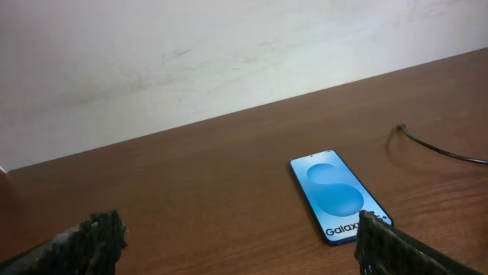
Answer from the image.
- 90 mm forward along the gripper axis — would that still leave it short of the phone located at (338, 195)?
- yes
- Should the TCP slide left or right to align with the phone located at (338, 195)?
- right
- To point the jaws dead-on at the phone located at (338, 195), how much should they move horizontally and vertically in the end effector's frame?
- right 119 mm, down 131 mm
